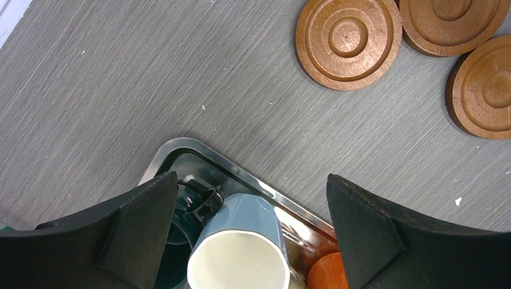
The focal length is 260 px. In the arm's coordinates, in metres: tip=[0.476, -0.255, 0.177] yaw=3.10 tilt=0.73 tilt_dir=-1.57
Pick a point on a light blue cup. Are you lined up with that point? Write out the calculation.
Light blue cup: at (241, 241)
Spot straight below the gripper: (257, 143)
Error right in the picture ≈ -0.011 m
Error up in the picture ≈ -0.070 m
Picture right, in the arm's axes = (cos(yaw), sin(yaw)) = (cos(3.10), sin(3.10)) = (-0.999, 0.042)
Picture up, in the arm's axes = (-sin(yaw), cos(yaw)) = (-0.042, -0.999)
Move = error right × picture right + error up × picture up = -0.011 × (-0.999, 0.042) + (-0.070) × (-0.042, -0.999) = (0.014, 0.069) m
New position = tip + move = (0.476, -0.255) + (0.014, 0.069) = (0.490, -0.186) m
Length of the move = √(0.014² + 0.069²) = 0.070 m
Lined up (within 0.02 m)? 0.070 ≥ 0.02, so no
